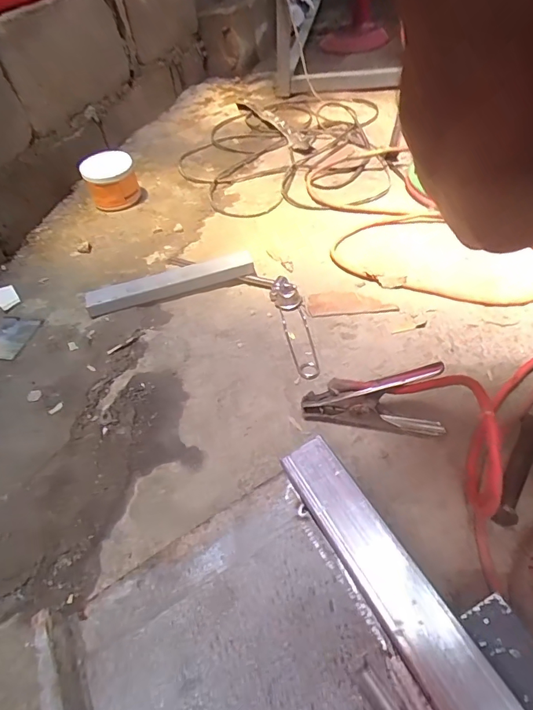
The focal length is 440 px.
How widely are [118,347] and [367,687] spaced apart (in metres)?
0.515

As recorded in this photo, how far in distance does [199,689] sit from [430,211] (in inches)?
31.25

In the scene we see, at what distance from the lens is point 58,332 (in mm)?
685

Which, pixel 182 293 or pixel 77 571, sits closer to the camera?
pixel 77 571

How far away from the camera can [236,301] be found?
28.01 inches

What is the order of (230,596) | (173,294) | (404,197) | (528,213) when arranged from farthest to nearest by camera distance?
1. (404,197)
2. (173,294)
3. (230,596)
4. (528,213)

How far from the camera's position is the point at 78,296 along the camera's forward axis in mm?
739

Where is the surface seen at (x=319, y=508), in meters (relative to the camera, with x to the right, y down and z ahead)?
(0.049, 0.141, 0.401)

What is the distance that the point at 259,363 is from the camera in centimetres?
61.2

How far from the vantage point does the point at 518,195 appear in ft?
0.801

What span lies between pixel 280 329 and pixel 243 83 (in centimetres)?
113.2

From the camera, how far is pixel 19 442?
539mm

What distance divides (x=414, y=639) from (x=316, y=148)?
40.19 inches

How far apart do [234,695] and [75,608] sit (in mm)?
177

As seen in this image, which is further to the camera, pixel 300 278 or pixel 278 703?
pixel 300 278

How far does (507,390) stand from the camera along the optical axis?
21.22 inches

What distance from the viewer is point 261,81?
1422 millimetres

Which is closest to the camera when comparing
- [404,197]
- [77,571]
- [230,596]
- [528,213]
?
[528,213]

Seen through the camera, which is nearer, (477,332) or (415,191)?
(477,332)

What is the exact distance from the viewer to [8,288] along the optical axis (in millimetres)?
768

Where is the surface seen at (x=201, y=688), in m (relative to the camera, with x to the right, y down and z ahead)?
(-0.051, 0.265, 0.346)

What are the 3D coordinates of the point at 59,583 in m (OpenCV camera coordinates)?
(-0.204, 0.226, 0.432)

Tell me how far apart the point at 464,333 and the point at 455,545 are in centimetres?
30.3
